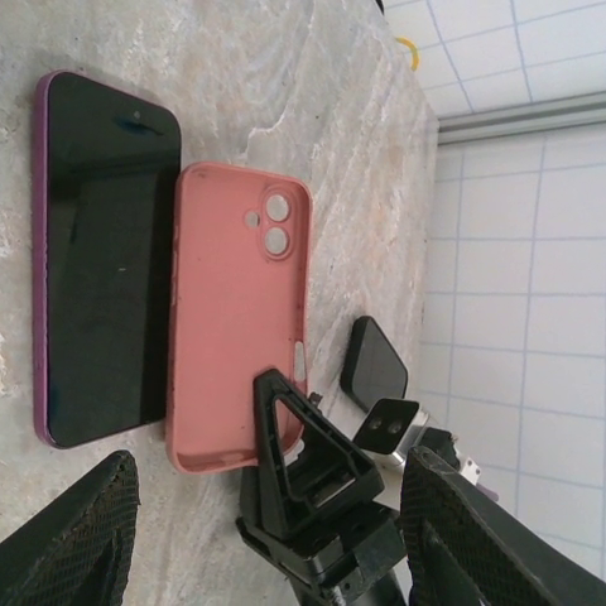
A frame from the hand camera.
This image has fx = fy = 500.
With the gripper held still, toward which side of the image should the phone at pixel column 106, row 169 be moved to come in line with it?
Right.
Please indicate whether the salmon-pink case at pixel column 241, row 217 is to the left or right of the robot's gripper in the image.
Left.
